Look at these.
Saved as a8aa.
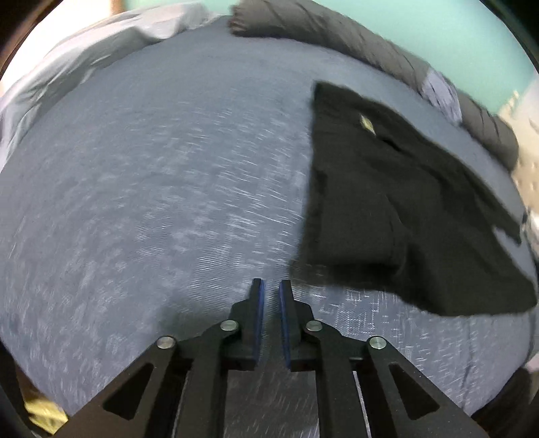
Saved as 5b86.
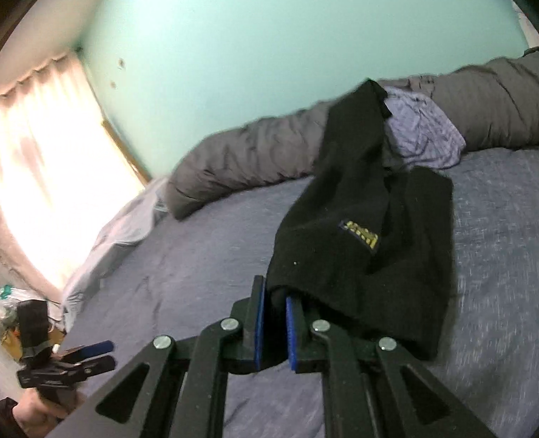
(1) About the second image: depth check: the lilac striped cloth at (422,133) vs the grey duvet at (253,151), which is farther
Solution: The grey duvet
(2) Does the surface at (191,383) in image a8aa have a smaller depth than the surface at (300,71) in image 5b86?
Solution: Yes
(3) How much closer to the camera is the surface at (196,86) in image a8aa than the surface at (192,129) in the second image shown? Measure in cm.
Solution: 93.9 centimeters
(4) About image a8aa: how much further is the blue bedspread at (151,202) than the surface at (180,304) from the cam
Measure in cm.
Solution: 3.2 centimeters
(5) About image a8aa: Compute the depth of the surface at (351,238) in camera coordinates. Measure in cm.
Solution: 14.6 centimeters
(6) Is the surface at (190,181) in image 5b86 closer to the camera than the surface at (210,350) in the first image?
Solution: No
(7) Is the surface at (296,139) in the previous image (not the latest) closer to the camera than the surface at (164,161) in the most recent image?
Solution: Yes
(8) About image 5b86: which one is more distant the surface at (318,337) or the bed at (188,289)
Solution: The bed at (188,289)
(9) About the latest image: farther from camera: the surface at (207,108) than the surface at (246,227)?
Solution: Yes
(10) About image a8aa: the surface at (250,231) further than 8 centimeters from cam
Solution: Yes
